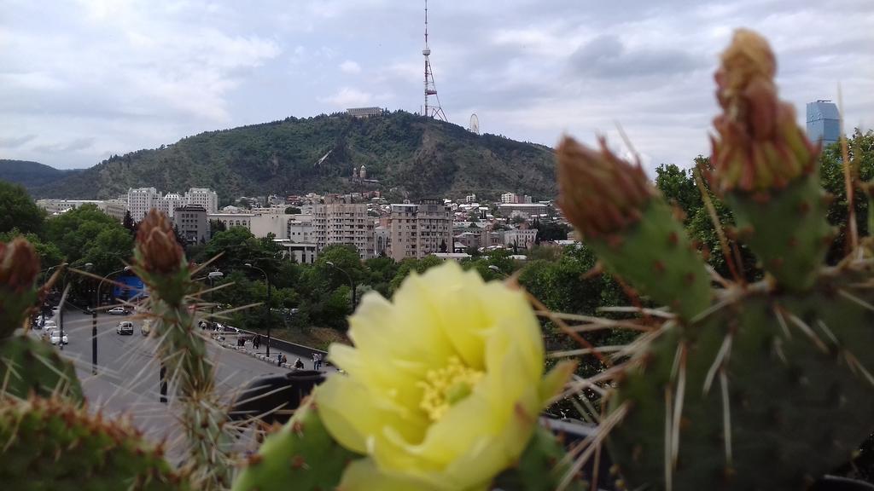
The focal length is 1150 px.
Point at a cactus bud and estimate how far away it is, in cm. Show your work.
Position in the image: (755, 121)
Endpoints: (741, 29), (766, 189)
Size in the image = √((766 - 741)² + (189 - 29)²) = 162 px
Real size ≈ 4.4 cm
Distance from the camera = focal length · real size / size in the image = 1150 · 4.4 / 162 = 31.2 cm
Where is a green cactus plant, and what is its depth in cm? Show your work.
Position in the image: (185, 351)
Endpoints: (151, 212), (219, 488)
Size in the image = √((219 - 151)² + (488 - 212)²) = 284 px
Real size ≈ 11.4 cm
Distance from the camera = focal length · real size / size in the image = 1150 · 11.4 / 284 = 46.2 cm
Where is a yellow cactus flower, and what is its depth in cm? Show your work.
Position in the image: (437, 384)
Endpoints: (340, 483), (526, 303)
Size in the image = √((526 - 340)² + (483 - 303)²) = 259 px
Real size ≈ 7.0 cm
Distance from the camera = focal length · real size / size in the image = 1150 · 7.0 / 259 = 31.1 cm
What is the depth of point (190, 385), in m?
0.482
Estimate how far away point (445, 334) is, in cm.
31.9
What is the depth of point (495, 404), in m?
0.300
